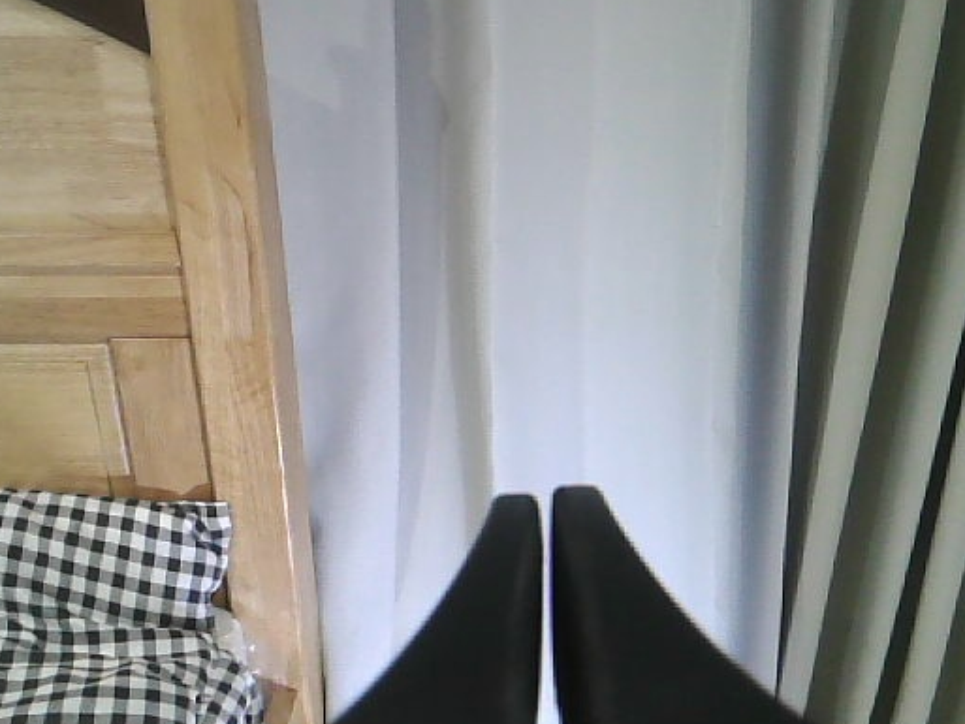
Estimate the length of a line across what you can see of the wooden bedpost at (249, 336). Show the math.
Actual span ≈ 7.4 cm
Endpoints: (193, 343), (291, 332)
Apparent span = sqrt((291 - 193)^2 + (343 - 332)^2) = 99 px
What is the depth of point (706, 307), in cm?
82.7
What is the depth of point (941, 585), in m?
1.037
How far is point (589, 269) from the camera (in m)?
0.828
